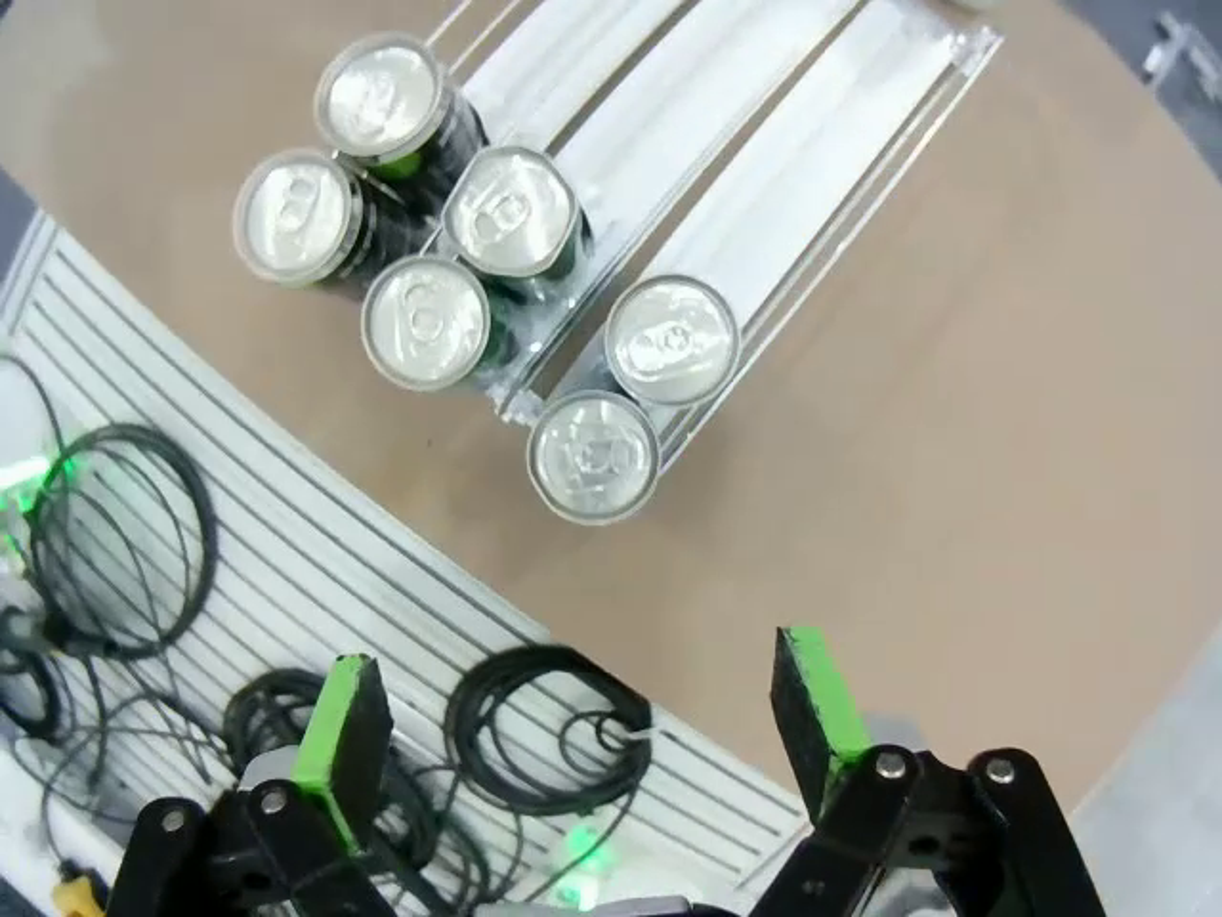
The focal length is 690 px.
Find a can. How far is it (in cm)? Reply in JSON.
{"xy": [592, 449], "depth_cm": 26.3}
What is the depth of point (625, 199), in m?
0.372
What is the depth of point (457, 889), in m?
0.615
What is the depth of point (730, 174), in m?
0.371
